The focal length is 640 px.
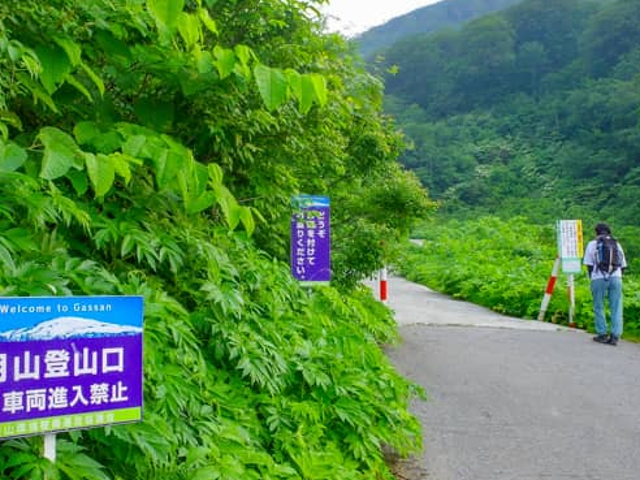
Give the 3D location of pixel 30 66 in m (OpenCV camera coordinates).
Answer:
(-1.06, -0.63, 2.31)

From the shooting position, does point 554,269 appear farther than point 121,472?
Yes

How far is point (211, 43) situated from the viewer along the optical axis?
14.6 feet

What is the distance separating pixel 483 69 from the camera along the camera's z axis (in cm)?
7098

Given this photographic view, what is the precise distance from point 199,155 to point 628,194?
157 ft

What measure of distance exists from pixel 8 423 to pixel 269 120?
245 cm

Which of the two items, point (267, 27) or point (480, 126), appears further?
point (480, 126)

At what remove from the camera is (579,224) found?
11851 millimetres

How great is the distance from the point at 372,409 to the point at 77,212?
7.42ft

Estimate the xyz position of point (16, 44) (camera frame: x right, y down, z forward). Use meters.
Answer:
(-1.14, -0.73, 2.37)

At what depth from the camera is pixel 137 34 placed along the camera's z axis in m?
3.00

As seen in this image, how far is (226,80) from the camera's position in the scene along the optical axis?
10.4 feet

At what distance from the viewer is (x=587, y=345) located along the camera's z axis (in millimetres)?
9533

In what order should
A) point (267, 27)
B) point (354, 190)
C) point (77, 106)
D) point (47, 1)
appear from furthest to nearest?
point (354, 190) > point (267, 27) > point (77, 106) > point (47, 1)

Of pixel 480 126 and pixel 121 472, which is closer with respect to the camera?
pixel 121 472

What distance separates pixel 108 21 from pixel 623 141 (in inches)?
2189

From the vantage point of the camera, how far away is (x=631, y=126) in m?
52.9

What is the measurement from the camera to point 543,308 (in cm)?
1220

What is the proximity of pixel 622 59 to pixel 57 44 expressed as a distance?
226ft

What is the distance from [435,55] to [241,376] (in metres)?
75.9

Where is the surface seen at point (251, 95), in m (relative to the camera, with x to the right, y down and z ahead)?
(-0.43, -0.90, 3.97)

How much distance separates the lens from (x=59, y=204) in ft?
8.04

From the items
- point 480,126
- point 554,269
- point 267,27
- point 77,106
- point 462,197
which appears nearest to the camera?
point 77,106
